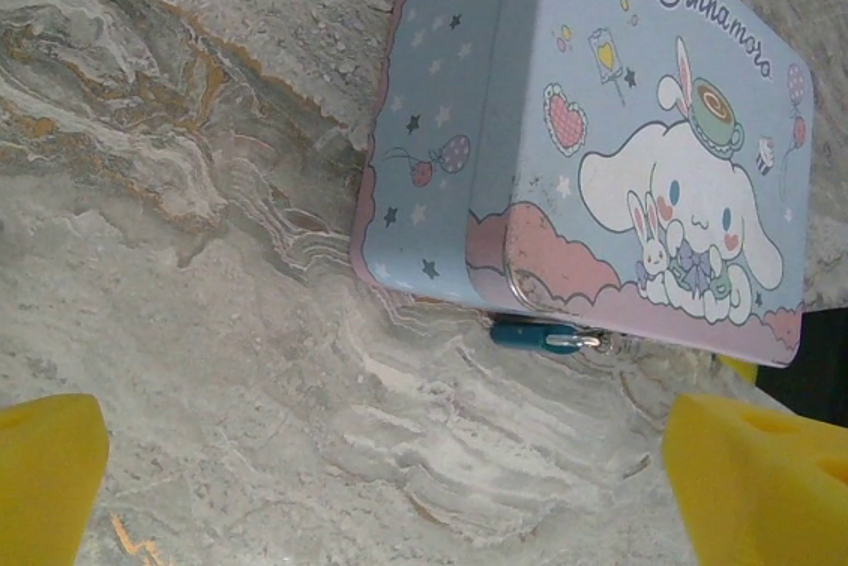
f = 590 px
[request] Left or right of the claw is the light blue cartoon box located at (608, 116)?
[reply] right
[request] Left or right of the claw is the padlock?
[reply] right
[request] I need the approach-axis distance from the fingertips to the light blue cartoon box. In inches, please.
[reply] 3.6 inches
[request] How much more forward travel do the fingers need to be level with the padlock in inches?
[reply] 4.3 inches
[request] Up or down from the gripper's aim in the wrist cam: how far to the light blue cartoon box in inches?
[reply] 0.9 inches up
